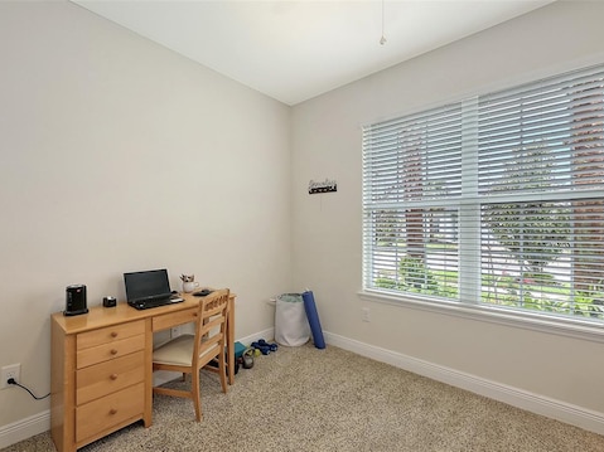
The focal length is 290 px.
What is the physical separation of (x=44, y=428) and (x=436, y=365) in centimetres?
280

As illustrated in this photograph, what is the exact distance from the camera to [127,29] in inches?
85.2

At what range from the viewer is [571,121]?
1.98 m

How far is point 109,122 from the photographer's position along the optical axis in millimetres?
2063

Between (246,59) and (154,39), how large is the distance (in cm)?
75

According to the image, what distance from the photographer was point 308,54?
8.31 ft

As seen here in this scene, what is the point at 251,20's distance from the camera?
2.10 meters

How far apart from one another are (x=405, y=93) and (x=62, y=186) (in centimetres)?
278

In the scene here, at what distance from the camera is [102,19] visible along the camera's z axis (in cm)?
204

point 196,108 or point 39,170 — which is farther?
point 196,108

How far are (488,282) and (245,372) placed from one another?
6.91 ft

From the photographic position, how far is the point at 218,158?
2.80 metres

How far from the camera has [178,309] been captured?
6.51 feet

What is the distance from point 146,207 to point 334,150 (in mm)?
1927

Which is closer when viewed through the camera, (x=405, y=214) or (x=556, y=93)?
(x=556, y=93)

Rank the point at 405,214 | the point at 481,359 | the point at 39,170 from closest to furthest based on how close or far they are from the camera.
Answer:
the point at 39,170, the point at 481,359, the point at 405,214

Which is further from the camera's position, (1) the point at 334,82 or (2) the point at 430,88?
(1) the point at 334,82

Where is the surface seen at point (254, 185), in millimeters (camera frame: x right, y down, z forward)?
(-528, -435, 3148)

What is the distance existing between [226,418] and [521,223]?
2434 mm

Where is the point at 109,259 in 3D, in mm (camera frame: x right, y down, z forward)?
(-1403, 247, 2063)

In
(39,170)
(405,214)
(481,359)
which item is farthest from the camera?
(405,214)

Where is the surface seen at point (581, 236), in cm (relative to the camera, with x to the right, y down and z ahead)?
(177, 6, 194)

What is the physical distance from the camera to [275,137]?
3.39 m
